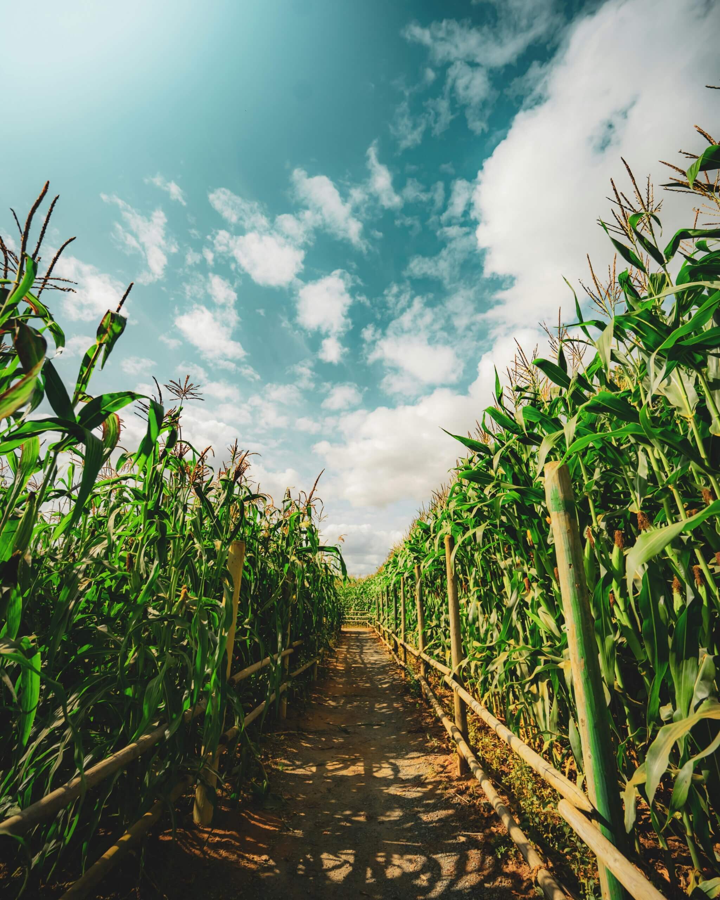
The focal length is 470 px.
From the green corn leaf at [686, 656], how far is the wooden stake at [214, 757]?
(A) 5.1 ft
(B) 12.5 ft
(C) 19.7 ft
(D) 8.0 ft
D
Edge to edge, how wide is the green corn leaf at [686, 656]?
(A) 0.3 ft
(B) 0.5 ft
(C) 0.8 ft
A
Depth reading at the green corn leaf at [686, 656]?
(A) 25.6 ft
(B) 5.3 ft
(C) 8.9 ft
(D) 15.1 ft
B
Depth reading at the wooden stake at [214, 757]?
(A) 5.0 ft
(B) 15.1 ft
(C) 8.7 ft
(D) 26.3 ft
C
